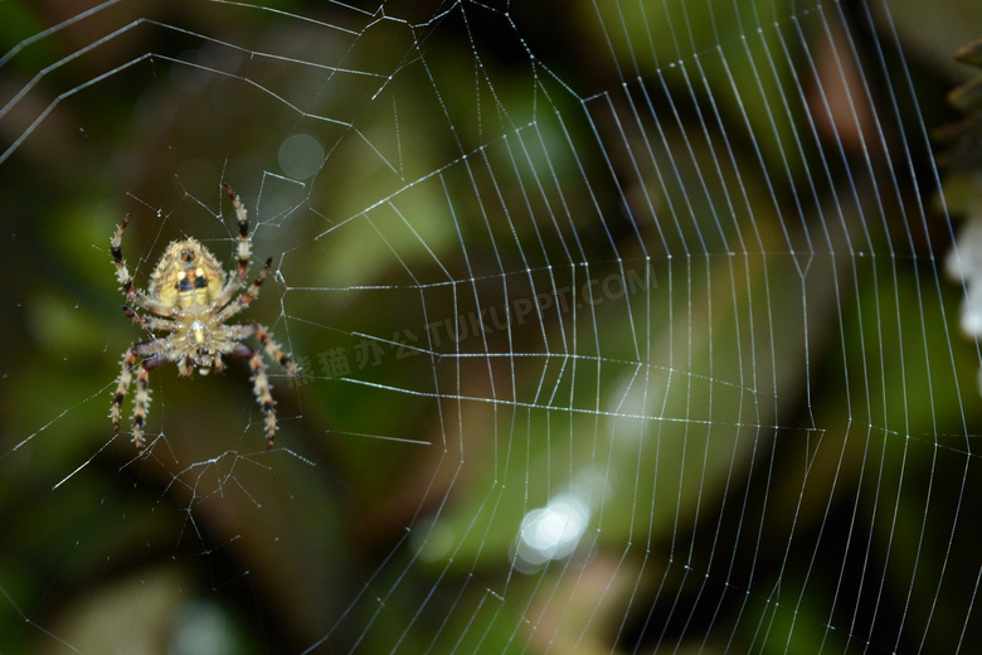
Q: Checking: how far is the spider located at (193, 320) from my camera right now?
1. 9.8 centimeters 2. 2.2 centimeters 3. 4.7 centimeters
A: 1
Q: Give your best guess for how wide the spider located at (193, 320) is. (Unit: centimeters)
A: 1.7 centimeters
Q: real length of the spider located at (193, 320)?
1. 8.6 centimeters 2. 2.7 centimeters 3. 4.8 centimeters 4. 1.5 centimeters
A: 2
